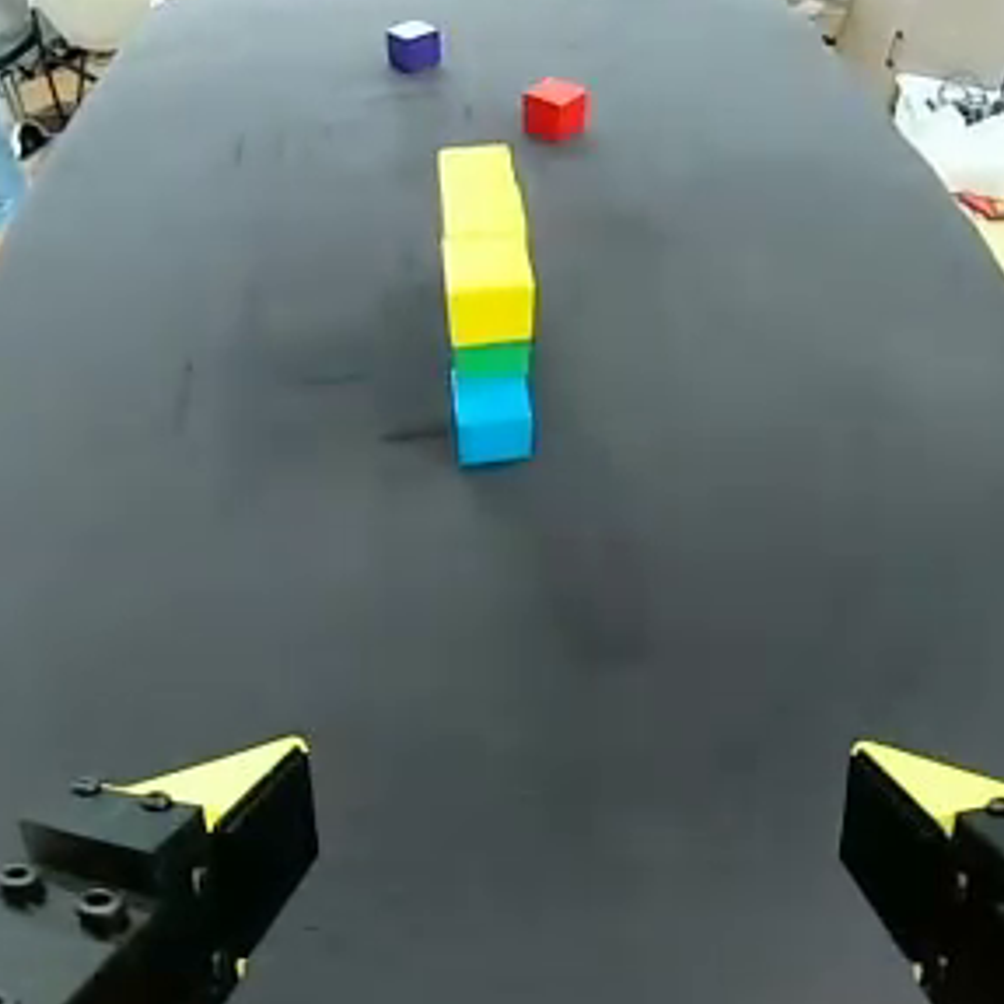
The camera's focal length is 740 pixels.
To make 'the small red cube at (554, 103) is ___ the camera than the yellow cube at (484, 267)' true, which would you put in the blank, farther from or closer to? -> farther from
Assuming they are the same real size, which would fill less of this camera's frame, the yellow cube at (484, 267) or the purple cube at (414, 47)? -> the purple cube
